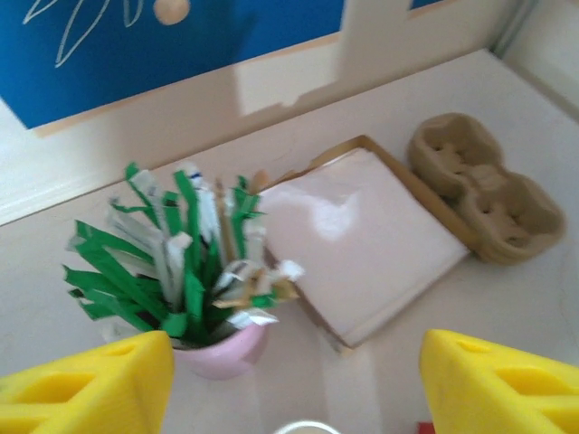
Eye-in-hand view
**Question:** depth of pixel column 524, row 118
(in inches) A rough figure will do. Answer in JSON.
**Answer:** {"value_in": 24}

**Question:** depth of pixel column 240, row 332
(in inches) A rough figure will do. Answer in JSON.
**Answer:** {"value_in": 10}

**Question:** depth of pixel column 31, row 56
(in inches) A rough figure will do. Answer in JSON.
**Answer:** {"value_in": 13}

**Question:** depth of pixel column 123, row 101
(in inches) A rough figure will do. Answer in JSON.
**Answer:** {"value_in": 17}

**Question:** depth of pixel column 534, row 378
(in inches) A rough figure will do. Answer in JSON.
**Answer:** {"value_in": 3}

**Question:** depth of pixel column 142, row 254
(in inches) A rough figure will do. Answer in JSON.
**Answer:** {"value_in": 10}

